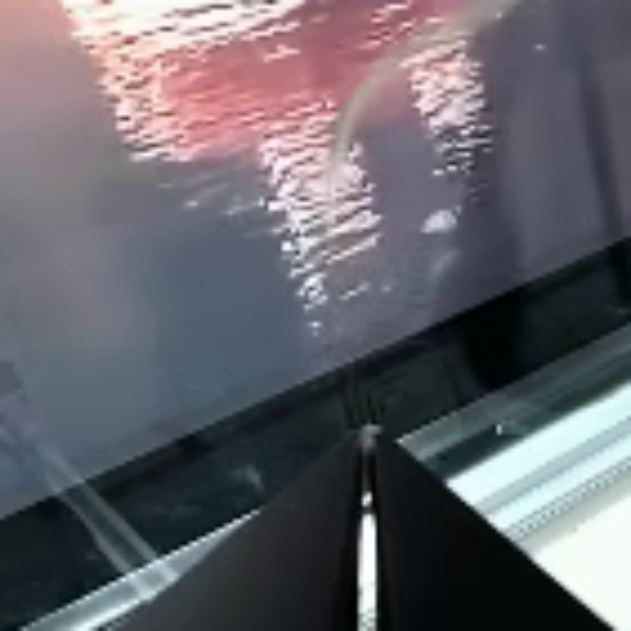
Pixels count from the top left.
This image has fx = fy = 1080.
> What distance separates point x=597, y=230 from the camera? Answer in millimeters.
Point x=597, y=230 has a depth from the camera of 427 mm.
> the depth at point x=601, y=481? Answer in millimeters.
Point x=601, y=481 has a depth from the camera of 451 mm.
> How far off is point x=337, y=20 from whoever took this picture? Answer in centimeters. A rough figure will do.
From the lens, point x=337, y=20 is about 36 cm away.
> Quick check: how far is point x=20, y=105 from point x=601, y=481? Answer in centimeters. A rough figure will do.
The direct distance between point x=20, y=105 and point x=601, y=481 works out to 28 cm.
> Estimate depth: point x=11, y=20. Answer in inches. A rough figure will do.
In camera coordinates, point x=11, y=20 has a depth of 12 in.
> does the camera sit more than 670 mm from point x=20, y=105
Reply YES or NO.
NO
